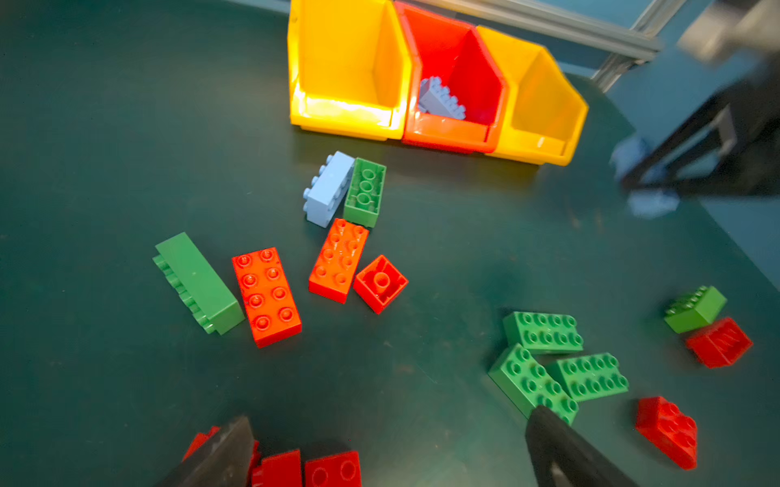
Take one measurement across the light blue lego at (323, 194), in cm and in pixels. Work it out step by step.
True size ≈ 6.8 cm
Opposite edges: (309, 220), (345, 154)
Size in pixels = √((345 − 309)² + (220 − 154)²) = 75 px
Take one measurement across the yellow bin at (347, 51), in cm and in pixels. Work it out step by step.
True size ≈ 11.8 cm
Opposite edges: (289, 70), (410, 70)
Size in pixels = 410 − 289 = 121 px
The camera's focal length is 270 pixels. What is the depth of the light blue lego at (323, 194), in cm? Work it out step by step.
Depth = focal length × true size / size in pixels = 270 × 6.8 / 75 = 24.5 cm
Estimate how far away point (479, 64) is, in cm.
34.6
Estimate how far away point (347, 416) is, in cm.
19.0
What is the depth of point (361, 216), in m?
0.255
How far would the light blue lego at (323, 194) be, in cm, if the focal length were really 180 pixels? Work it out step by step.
Depth = focal length × true size / size in pixels = 180 × 6.8 / 75 = 16.3 cm
